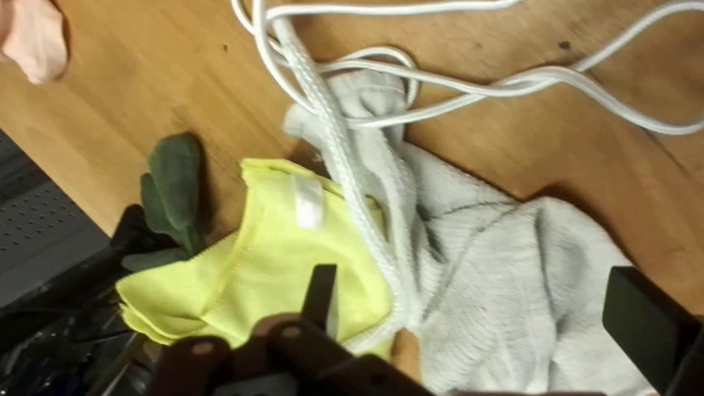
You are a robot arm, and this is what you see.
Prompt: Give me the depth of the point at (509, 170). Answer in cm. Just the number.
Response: 31.1

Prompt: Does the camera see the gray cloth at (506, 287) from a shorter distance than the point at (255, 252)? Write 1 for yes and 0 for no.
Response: 1

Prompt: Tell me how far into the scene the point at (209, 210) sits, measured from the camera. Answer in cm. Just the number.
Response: 46.6

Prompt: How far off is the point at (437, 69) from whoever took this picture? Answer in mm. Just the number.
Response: 308

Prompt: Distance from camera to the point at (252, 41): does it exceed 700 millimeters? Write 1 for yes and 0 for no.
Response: 0

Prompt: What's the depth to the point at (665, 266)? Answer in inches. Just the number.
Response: 11.4

